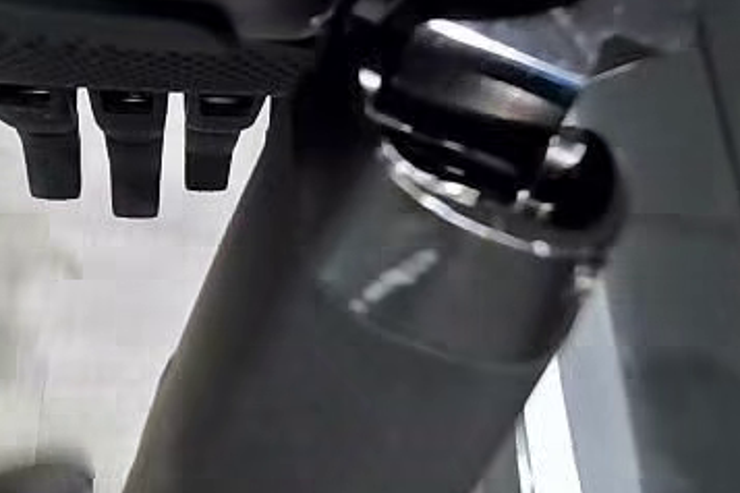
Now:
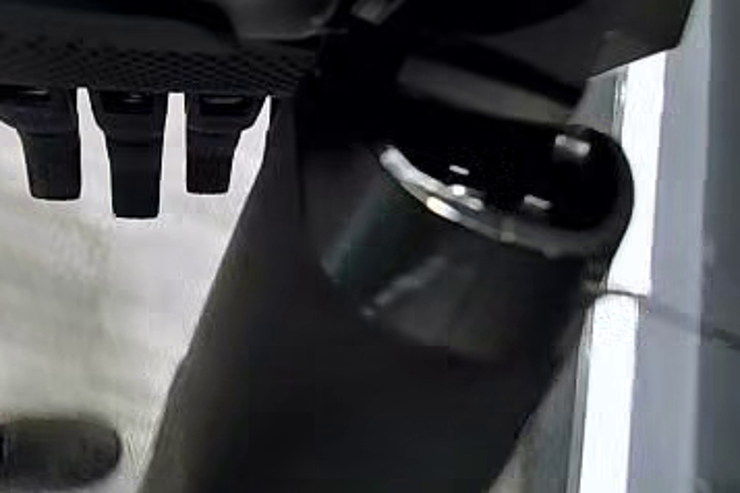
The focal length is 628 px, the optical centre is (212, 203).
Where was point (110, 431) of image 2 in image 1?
[85, 472]
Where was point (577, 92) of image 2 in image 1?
on the gripper
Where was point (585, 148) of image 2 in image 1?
on the gripper
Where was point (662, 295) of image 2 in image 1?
hidden
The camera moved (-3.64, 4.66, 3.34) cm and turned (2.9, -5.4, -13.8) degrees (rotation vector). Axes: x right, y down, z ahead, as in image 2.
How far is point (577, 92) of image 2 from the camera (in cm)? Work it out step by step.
Same point in image 1: it moves with the camera, so can't triangulate
Depth: about 6.7 cm
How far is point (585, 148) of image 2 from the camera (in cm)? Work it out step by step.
Same point in image 1: it moves with the camera, so can't triangulate
Depth: about 7.0 cm
